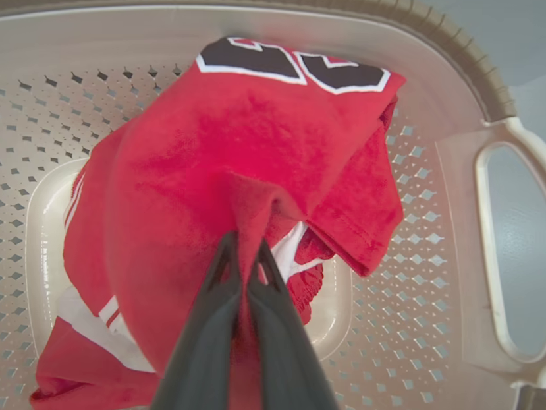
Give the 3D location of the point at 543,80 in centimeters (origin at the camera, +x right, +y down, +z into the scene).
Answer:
(27.0, -12.4, 32.5)

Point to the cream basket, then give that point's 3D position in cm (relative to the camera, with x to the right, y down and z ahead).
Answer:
(490, 73), at (8.2, -4.9, 12.3)

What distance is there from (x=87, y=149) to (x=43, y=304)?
10.5cm

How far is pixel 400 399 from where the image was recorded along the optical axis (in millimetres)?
176

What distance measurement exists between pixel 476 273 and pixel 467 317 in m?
0.021

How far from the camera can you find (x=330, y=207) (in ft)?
0.467

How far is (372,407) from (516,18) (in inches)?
9.47

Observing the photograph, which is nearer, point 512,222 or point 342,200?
point 342,200

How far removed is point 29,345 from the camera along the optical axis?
195 mm

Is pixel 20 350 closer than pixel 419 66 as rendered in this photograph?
No

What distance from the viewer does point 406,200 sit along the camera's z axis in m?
0.173

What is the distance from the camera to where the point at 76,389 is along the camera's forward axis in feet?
0.601

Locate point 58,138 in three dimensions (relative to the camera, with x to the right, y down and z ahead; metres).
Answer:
(-0.129, -0.040, 0.184)

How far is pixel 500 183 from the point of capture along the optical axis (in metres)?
0.302

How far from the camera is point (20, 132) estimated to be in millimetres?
167

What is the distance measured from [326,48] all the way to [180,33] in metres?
0.062

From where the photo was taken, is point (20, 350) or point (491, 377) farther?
point (20, 350)

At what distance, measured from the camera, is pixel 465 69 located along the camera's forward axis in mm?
129
